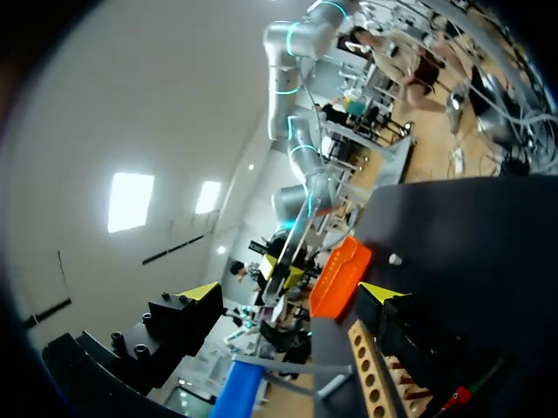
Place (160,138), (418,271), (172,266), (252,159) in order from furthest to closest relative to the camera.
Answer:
1. (252,159)
2. (172,266)
3. (160,138)
4. (418,271)

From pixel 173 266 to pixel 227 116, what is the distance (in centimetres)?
271.6

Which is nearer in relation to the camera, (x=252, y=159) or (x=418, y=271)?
(x=418, y=271)

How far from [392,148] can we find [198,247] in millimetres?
3956

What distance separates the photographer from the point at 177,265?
2843 mm

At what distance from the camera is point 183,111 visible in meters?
1.640

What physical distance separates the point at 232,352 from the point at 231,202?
322.1 centimetres

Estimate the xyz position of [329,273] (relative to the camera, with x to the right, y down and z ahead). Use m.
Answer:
(0.155, 0.210, 0.674)

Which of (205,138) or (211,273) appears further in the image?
(211,273)

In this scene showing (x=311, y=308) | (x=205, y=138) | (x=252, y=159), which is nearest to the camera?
(x=311, y=308)

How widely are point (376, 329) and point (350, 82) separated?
5.922 metres

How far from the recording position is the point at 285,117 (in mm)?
624

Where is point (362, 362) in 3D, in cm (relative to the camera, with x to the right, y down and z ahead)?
(11.3, 22.2, 20.2)

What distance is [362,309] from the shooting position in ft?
0.301

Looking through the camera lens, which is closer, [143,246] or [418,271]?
[418,271]

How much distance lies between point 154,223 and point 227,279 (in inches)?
153.95

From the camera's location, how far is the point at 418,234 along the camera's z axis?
337 millimetres

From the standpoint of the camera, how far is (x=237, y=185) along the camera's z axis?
4179mm

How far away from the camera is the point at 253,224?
5.293 meters

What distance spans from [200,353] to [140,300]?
262.3 cm

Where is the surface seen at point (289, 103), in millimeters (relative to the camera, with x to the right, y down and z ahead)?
(2, -411, 571)

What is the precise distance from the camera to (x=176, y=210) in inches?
93.64

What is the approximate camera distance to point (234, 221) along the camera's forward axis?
16.416 ft
